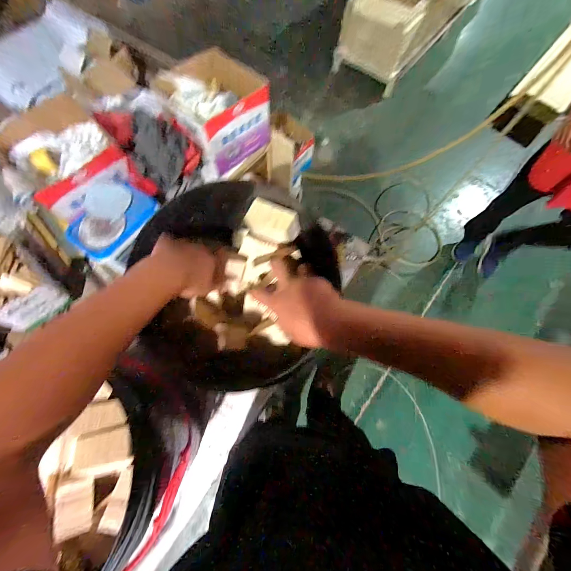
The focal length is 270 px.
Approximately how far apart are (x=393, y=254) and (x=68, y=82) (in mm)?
1712

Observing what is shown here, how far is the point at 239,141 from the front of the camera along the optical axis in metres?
0.894

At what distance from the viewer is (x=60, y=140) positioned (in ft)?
2.600

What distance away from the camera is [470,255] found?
5.419 ft

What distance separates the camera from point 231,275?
0.500 m

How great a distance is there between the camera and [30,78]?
1.003m

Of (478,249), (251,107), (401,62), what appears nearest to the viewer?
(251,107)

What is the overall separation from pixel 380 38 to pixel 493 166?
122.1cm

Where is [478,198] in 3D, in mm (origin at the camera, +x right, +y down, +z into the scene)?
(1454, -656, 1996)

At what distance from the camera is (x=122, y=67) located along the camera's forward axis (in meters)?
1.030

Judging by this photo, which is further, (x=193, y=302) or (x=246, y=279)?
(x=246, y=279)

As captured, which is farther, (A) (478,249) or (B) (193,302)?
(A) (478,249)

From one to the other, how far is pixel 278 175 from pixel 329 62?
167.9 centimetres

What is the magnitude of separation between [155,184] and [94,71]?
0.596m

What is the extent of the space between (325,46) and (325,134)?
0.680m

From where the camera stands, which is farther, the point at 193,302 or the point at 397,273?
the point at 397,273

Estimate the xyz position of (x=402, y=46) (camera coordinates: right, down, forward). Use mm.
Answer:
(819, -1670, 1854)

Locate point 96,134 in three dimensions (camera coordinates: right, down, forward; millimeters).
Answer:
(-603, -484, 849)

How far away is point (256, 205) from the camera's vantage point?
1.499 feet

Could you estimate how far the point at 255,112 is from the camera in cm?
84.6

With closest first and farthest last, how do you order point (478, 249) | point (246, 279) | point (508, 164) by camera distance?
1. point (246, 279)
2. point (478, 249)
3. point (508, 164)

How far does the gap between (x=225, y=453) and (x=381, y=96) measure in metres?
2.643

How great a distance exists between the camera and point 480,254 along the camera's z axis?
157.5cm
